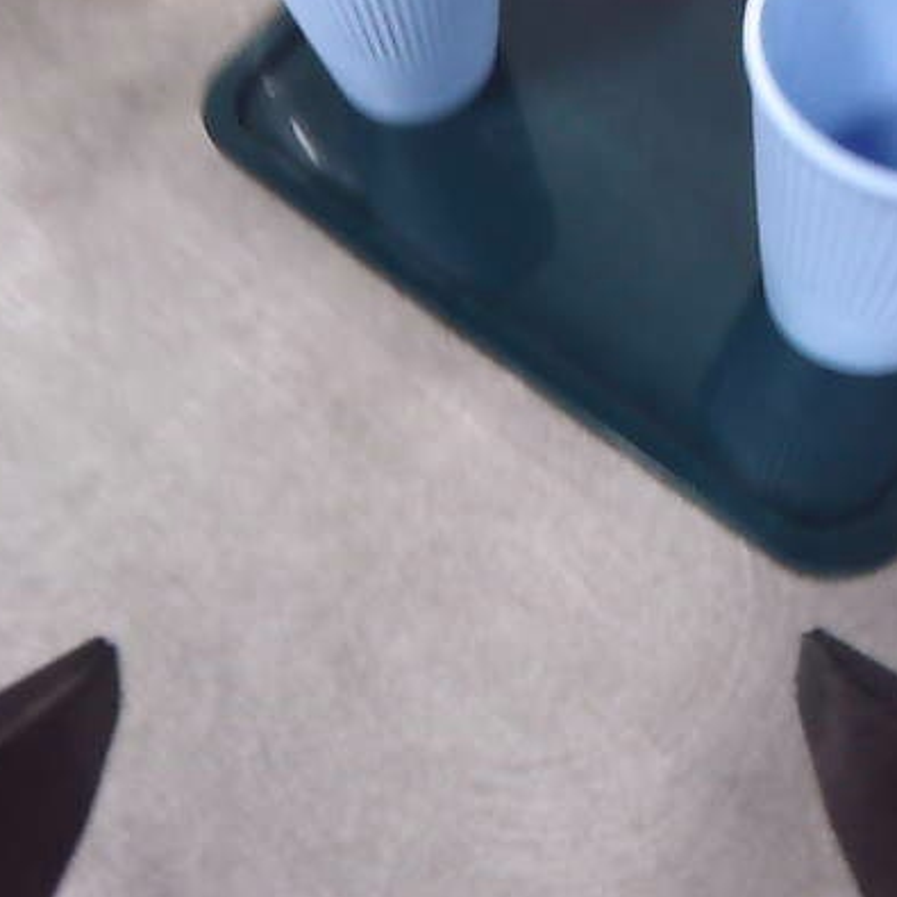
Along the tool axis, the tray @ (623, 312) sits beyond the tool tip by 193 mm.
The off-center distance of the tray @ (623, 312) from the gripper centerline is 49 mm to the right.
